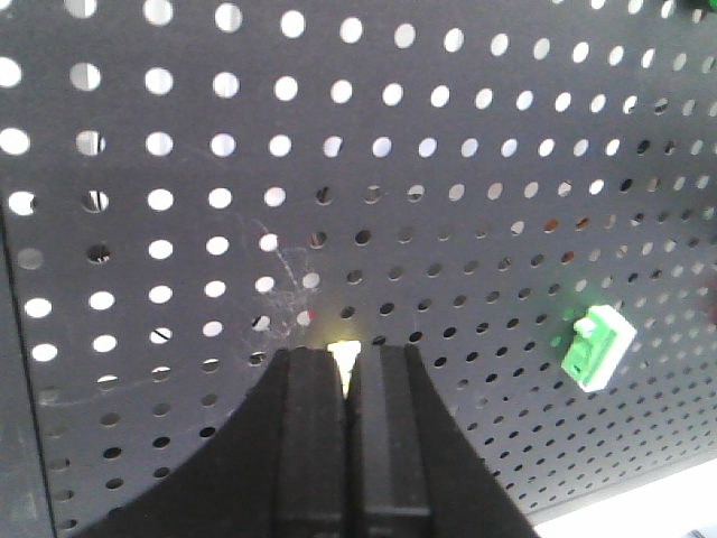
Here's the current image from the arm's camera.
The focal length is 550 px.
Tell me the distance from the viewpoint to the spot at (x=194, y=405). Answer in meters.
around 0.195 meters
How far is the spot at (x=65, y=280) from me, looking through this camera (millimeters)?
around 154 millimeters
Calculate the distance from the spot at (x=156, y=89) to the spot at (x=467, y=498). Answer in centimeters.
around 11.7 centimeters
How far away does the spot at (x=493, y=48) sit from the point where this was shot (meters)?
around 0.166 meters
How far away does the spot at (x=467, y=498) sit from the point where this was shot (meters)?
around 0.069 meters
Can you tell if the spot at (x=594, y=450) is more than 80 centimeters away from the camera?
no
